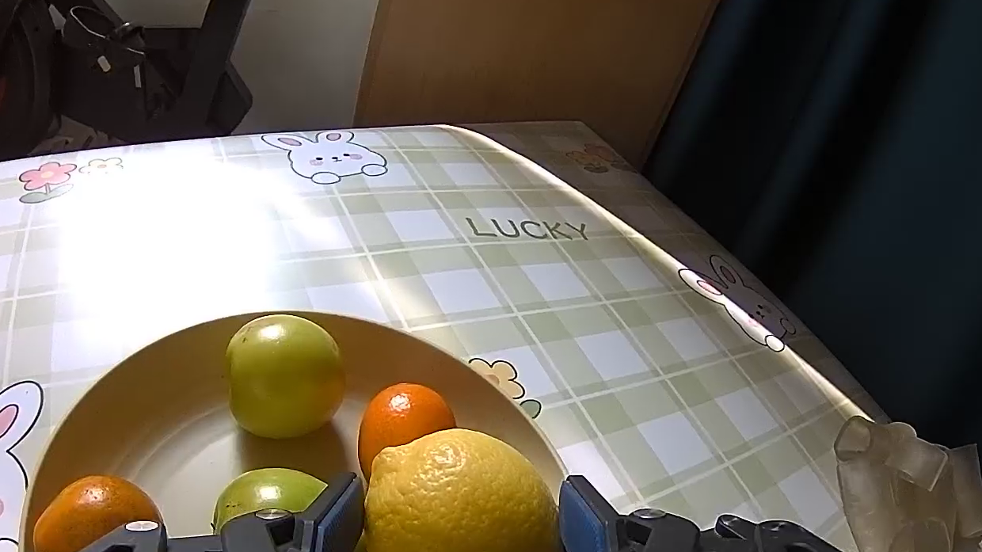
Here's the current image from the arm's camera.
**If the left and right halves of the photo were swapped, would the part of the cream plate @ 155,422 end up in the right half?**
yes

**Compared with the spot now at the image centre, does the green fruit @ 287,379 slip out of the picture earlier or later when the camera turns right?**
earlier

